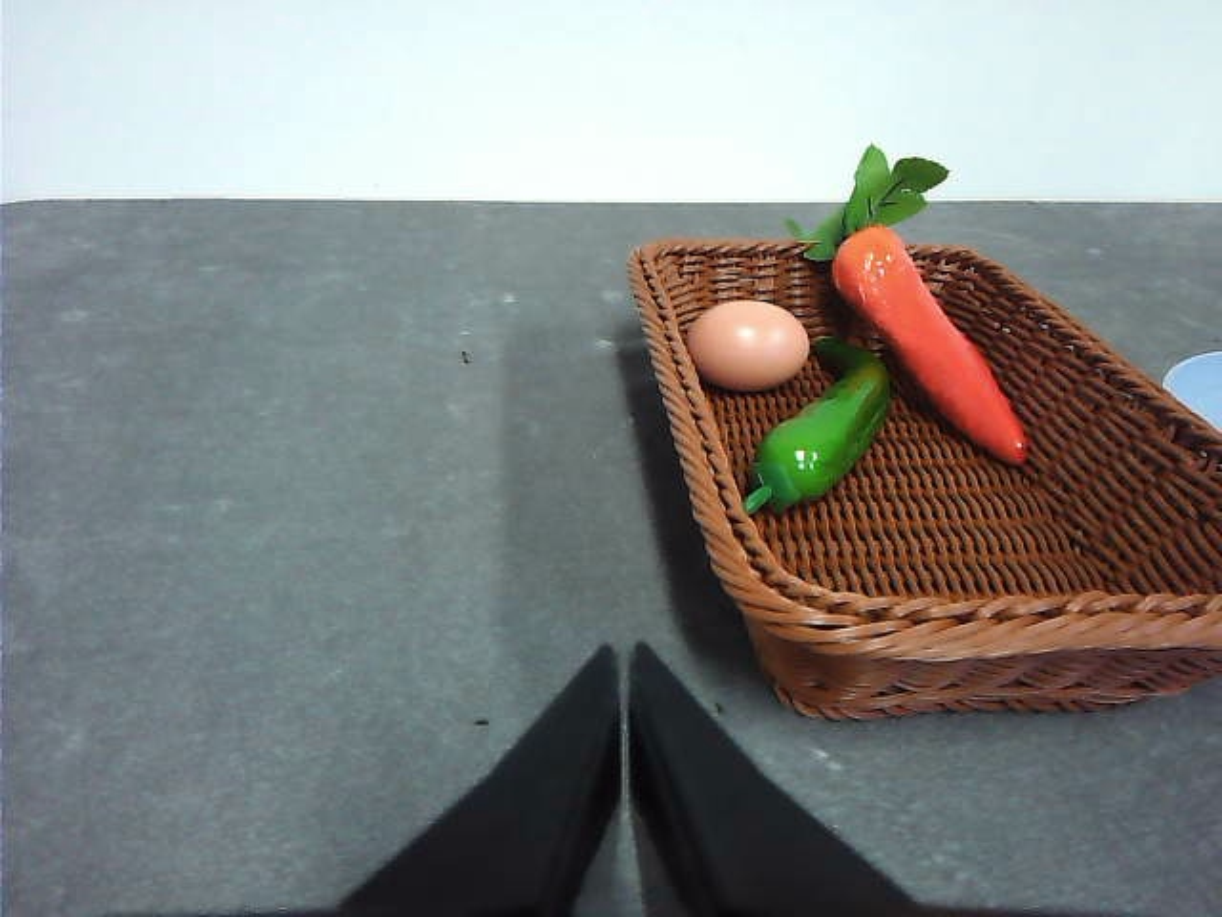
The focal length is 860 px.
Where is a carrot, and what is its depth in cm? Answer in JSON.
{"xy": [928, 342], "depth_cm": 40.0}
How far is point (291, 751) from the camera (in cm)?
25.0
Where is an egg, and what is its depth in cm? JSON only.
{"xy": [749, 342], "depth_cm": 40.5}
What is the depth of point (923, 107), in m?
0.723
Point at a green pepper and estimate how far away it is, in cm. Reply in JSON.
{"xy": [821, 434], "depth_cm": 33.6}
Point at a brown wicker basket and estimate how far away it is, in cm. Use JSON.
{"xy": [955, 640], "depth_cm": 21.5}
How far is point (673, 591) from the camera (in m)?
0.317
